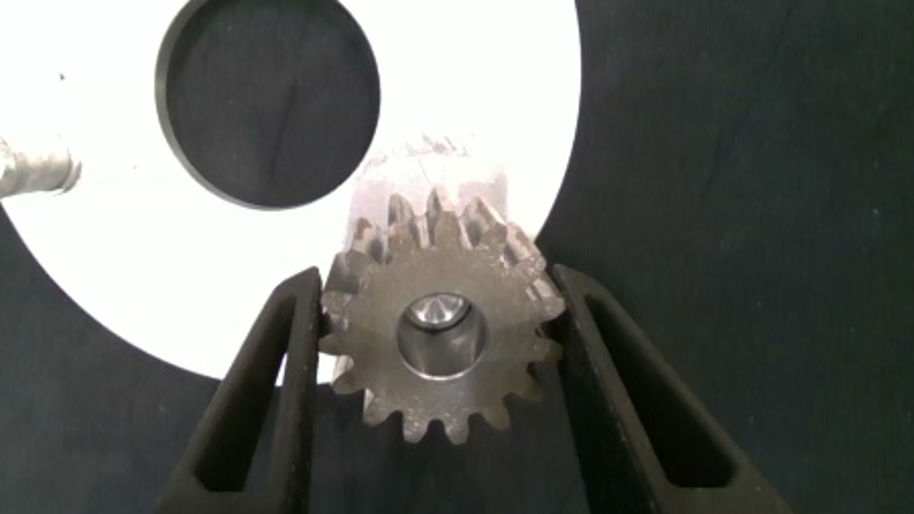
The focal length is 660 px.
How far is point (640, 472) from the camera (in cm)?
7.8
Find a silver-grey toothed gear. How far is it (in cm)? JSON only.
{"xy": [455, 348], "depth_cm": 11.8}
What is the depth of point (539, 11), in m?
0.140
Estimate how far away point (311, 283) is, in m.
0.116
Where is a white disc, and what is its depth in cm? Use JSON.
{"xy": [171, 259], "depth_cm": 16.0}
